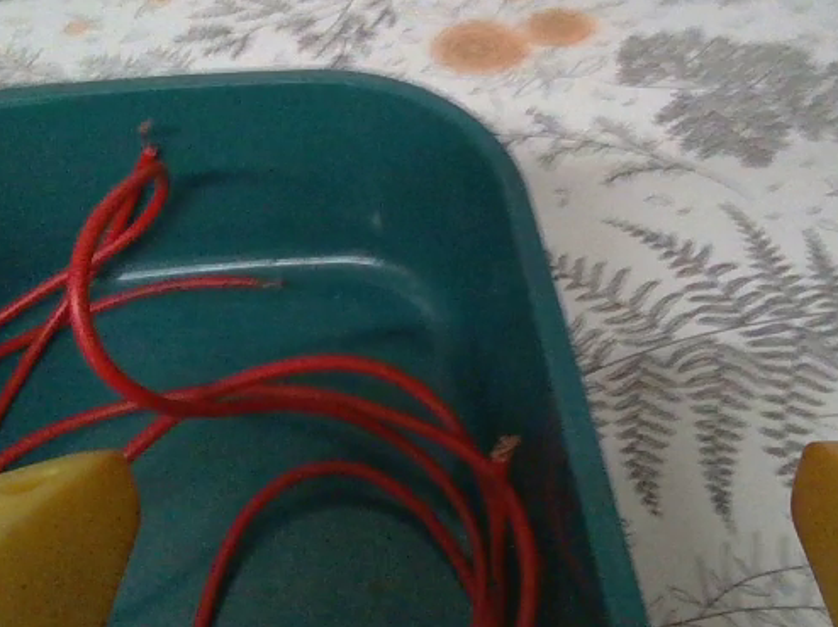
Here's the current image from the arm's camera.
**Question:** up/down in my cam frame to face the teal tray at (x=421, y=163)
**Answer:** up

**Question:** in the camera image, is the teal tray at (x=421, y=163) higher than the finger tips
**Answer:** yes

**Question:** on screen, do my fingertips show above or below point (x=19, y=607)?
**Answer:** above

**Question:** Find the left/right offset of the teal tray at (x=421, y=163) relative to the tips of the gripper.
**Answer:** 1.0 cm to the left

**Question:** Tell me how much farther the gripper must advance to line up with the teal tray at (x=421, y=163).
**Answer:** approx. 9.3 cm

